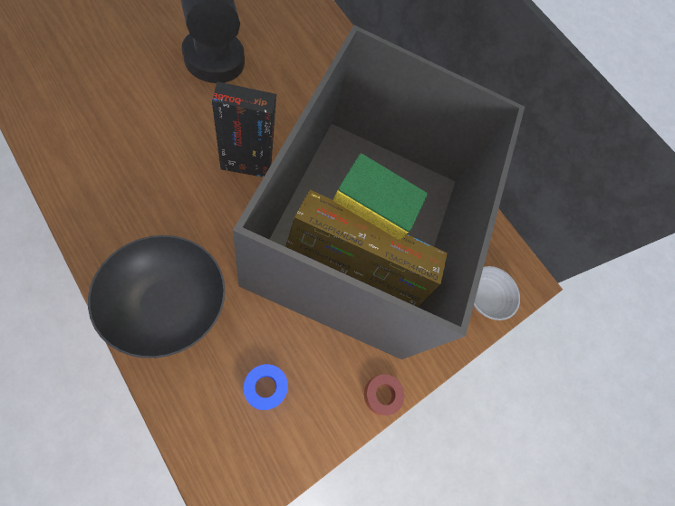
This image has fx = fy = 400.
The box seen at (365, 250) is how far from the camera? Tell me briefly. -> 54.5 cm from the camera.
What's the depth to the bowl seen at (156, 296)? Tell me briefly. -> About 62.1 cm from the camera.
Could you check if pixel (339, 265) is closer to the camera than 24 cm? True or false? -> False
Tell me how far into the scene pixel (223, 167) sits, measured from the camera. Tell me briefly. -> Close to 72.6 cm.
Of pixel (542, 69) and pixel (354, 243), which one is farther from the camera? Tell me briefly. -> That's pixel (542, 69).
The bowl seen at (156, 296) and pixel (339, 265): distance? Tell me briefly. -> Around 29.4 cm, point to point.
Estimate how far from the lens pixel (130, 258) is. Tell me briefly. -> Somewhere near 60.7 cm.
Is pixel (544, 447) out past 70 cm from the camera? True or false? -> True
